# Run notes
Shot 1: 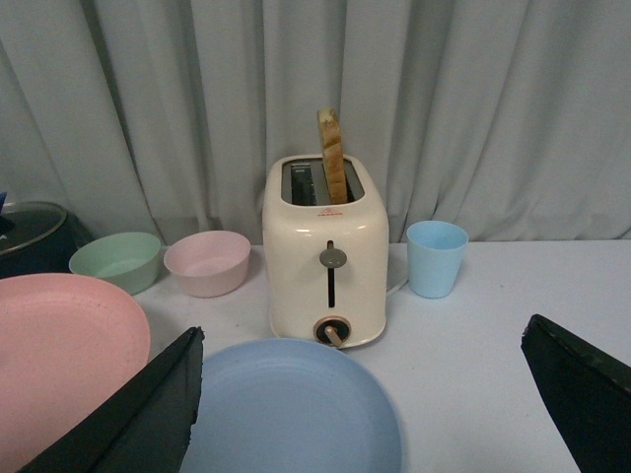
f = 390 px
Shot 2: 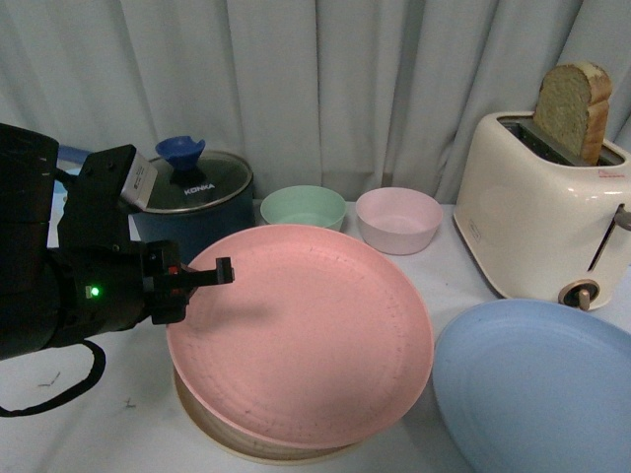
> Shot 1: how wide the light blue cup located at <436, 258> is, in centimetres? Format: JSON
{"answer_cm": 6.6}
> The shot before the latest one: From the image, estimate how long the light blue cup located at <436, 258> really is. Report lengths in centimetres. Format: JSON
{"answer_cm": 10.2}
